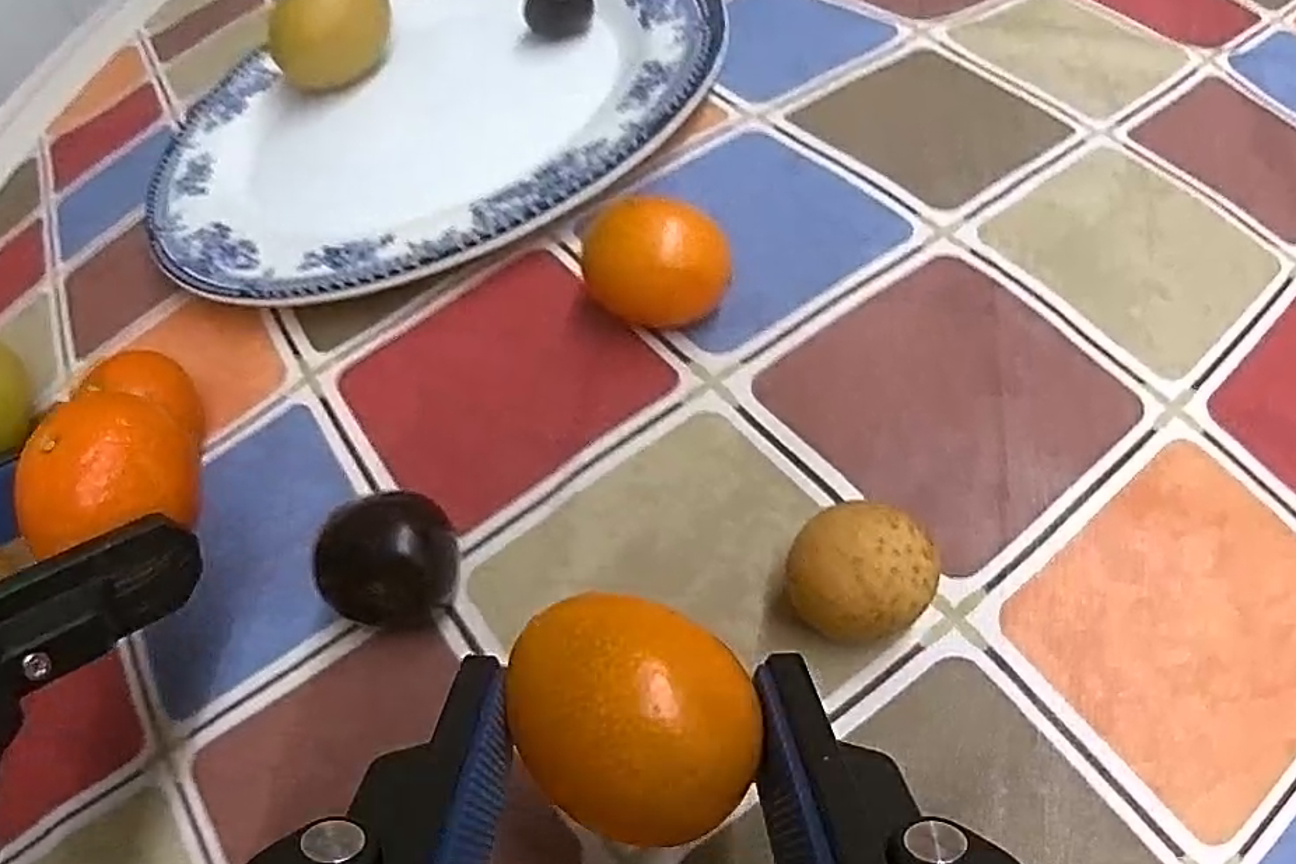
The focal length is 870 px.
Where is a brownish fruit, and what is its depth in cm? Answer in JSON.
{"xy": [860, 569], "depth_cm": 14.0}
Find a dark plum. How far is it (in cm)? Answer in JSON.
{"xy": [385, 558], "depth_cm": 15.9}
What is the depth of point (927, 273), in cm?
20.0
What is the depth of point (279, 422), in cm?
21.3
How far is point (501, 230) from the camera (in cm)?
21.6
